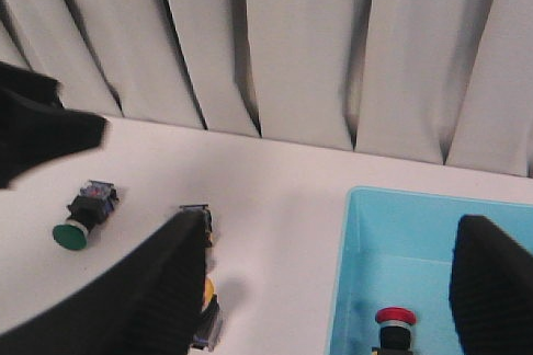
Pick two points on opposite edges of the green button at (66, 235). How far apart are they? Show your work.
Physical span ~ 3.8 cm
Edges: (52, 230), (86, 244)
Span in pixels = sqrt((86 - 52)**2 + (244 - 230)**2) = 37 px
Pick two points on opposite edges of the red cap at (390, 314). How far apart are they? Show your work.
Physical span ~ 3.6 cm
Edges: (376, 314), (416, 316)
Span in pixels = sqrt((416 - 376)**2 + (316 - 314)**2) = 40 px
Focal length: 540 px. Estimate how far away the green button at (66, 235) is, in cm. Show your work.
Depth = focal length * physical span / span in pixels = 540 * 3.8 / 37 = 55.5 cm
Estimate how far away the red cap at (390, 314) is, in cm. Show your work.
Depth = focal length * physical span / span in pixels = 540 * 3.6 / 40 = 48.6 cm
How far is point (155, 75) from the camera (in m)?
0.668
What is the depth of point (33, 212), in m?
0.610
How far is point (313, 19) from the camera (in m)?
0.546
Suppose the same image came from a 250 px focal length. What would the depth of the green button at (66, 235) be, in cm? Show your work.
Depth = focal length * physical span / span in pixels = 250 * 3.8 / 37 = 25.7 cm
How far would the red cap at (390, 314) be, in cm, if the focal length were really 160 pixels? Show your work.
Depth = focal length * physical span / span in pixels = 160 * 3.6 / 40 = 14.4 cm
